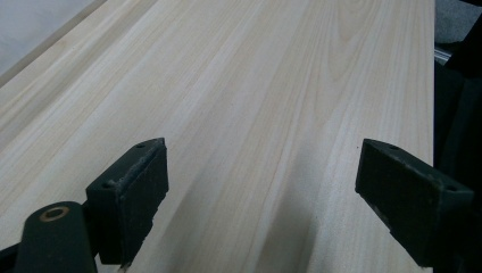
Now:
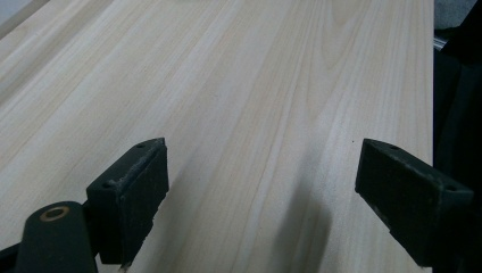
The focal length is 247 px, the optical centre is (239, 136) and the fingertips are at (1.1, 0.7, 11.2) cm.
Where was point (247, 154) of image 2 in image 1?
[260, 156]
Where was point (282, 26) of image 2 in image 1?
[292, 42]
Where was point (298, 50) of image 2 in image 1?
[306, 64]
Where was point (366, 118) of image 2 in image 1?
[370, 126]
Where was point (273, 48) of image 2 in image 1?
[283, 61]
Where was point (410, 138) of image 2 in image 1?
[412, 145]
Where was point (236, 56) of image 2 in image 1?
[250, 68]
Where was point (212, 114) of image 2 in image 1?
[227, 120]
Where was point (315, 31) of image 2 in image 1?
[322, 46]
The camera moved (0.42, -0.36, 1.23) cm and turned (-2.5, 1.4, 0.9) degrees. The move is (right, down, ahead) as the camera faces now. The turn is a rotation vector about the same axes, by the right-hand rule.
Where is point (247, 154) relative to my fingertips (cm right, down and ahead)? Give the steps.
In image 1: (260, 156)
Lens distortion: small
With the camera's turn undone = (260, 156) rotated by (2.5, -1.4, -0.9) degrees = (254, 145)
Parallax in y = 145 - 154 = -9 px, too small to triangulate
Depth ≈ 12.3 cm
Right of the camera = (x - centre x) * depth / focal length = (247 - 239) * 12.3 / 247 = 0.4 cm
Down from the camera = (y - centre y) * depth / focal length = (154 - 136) * 12.3 / 247 = 0.9 cm
Offset = (right, down, depth) - fingertips = (0.4, 0.9, 12.3) - (1.1, 0.7, 11.2) = (-0.7, 0.2, 1.1) cm
Between the fingers? maybe
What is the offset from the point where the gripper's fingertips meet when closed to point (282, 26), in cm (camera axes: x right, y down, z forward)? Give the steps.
In image 1: (292, 42)
Lens distortion: small
With the camera's turn undone = (292, 42) rotated by (2.5, -1.4, -0.9) degrees = (285, 29)
Parallax in x = 285 - 282 = 3 px, too small to triangulate
Depth ≈ 16.6 cm
Right of the camera = (x - centre x) * depth / focal length = (282 - 239) * 16.6 / 247 = 2.9 cm
Down from the camera = (y - centre y) * depth / focal length = (26 - 136) * 16.6 / 247 = -7.4 cm
Offset = (right, down, depth) - fingertips = (2.9, -7.4, 16.6) - (1.1, 0.7, 11.2) = (1.8, -8.1, 5.4) cm
Between the fingers? no
